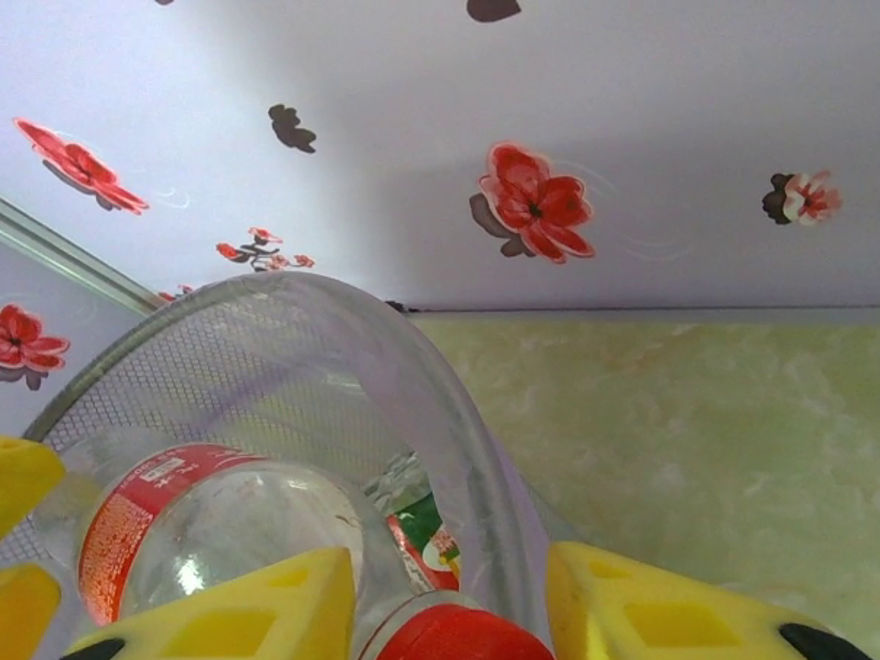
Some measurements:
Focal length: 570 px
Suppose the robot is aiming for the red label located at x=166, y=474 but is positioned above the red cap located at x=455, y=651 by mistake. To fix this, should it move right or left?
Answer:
Left.
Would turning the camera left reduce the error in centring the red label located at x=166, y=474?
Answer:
Yes.
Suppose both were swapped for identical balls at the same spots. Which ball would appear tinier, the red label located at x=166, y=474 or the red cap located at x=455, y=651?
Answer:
The red label.
